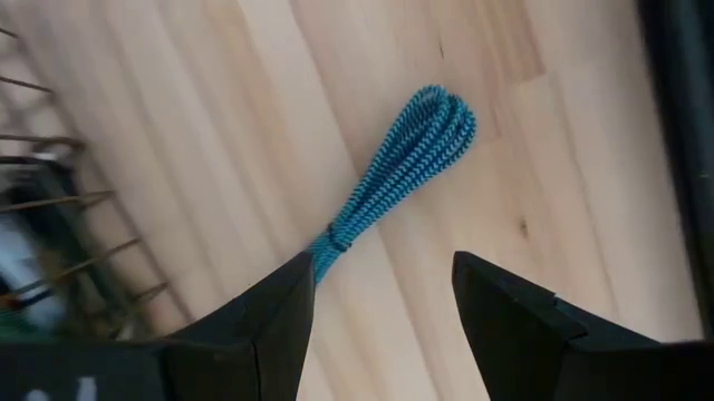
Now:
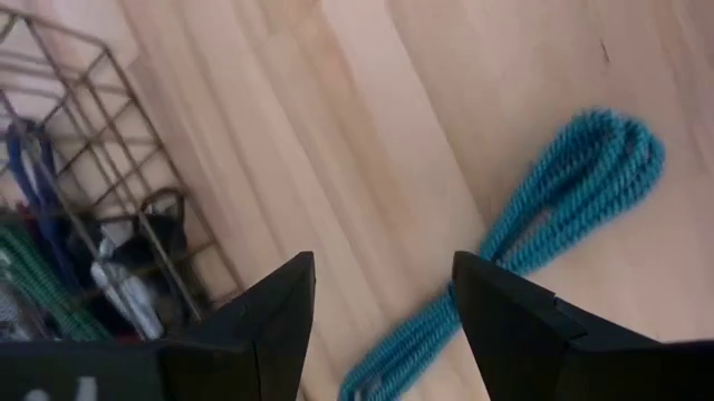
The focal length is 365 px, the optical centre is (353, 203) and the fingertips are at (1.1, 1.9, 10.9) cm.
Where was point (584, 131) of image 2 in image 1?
[422, 104]
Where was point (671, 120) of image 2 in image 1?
[480, 98]
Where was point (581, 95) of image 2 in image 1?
[424, 76]
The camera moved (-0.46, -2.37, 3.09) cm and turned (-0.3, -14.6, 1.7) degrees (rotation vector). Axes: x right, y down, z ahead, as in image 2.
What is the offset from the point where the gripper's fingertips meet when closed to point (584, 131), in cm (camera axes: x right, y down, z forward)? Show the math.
Same point in image 1: (422, 104)
Lens distortion: small
With the camera's turn undone = (422, 104) rotated by (0.3, 14.6, -1.7) degrees = (522, 90)
Disparity in x = 522 − 584 = -62 px
Pixels from centre = 522 − 353 = 169 px
Depth = (focal length × move right − pixels from centre × move ahead) ÷ disparity = (365 × (-0.46) − 169 × 3.09) ÷ (-62) = (-167.9 − 522.21) ÷ (-62) = -690.11 ÷ (-62) = 11.1 cm
Right of the camera = (x − centre x) × depth ÷ focal length = (584 − 353) × 11.1 ÷ 365 = 7.0 cm
Down from the camera = (y − centre y) × depth ÷ focal length = (131 − 203) × 11.1 ÷ 365 = -2.2 cm
Offset = (right, down, depth) − fingertips = (7.0, -2.2, 11.1) − (1.1, 1.9, 10.9) = (5.9, -4.1, 0.2) cm
Between the fingers? no
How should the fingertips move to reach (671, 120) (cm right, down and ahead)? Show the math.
Same point in image 1: (480, 98)
Lens distortion: small
With the camera's turn undone = (480, 98) rotated by (0.3, 14.6, -1.7) degrees = (594, 76)
Disparity in x = 594 − 671 = -77 px
Pixels from centre = 594 − 353 = 241 px
Depth = (focal length × move right − pixels from centre × move ahead) ÷ disparity = (365 × (-0.46) − 241 × 3.09) ÷ (-77) = (-167.9 − 744.69) ÷ (-77) = -912.59 ÷ (-77) = 11.9 cm
Right of the camera = (x − centre x) × depth ÷ focal length = (671 − 353) × 11.9 ÷ 365 = 10.4 cm
Down from the camera = (y − centre y) × depth ÷ focal length = (120 − 203) × 11.9 ÷ 365 = -2.7 cm
Offset = (right, down, depth) − fingertips = (10.4, -2.7, 11.9) − (1.1, 1.9, 10.9) = (9.3, -4.6, 1.0) cm
Between the fingers? no
